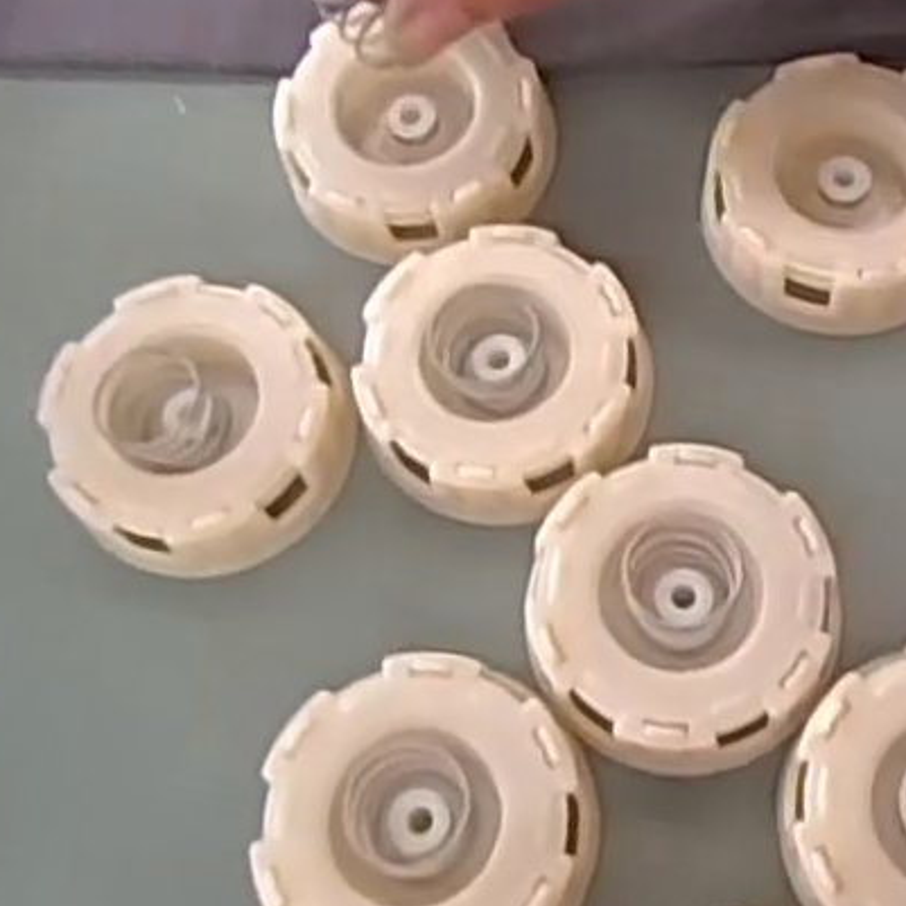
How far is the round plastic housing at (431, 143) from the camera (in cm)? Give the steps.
Edge pixels: (274, 143), (555, 143)
True size ≈ 6.6 cm
Size in pixels = 555 − 274 = 281 px
Focal length ≈ 1420 px
Depth = focal length × true size / size in pixels = 1420 × 6.6 / 281 = 33.4 cm
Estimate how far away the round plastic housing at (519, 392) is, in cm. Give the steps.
Edge pixels: (351, 375), (653, 375)
True size ≈ 6.6 cm
Size in pixels = 653 − 351 = 302 px
Depth = focal length × true size / size in pixels = 1420 × 6.6 / 302 = 31.0 cm
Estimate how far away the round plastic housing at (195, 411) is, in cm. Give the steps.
Edge pixels: (36, 420), (356, 420)
True size ≈ 6.9 cm
Size in pixels = 356 − 36 = 320 px
Depth = focal length × true size / size in pixels = 1420 × 6.9 / 320 = 30.6 cm
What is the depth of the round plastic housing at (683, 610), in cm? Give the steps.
Edge pixels: (683, 443), (683, 776)
True size ≈ 6.8 cm
Size in pixels = 776 − 443 = 333 px
Depth = focal length × true size / size in pixels = 1420 × 6.8 / 333 = 29.0 cm
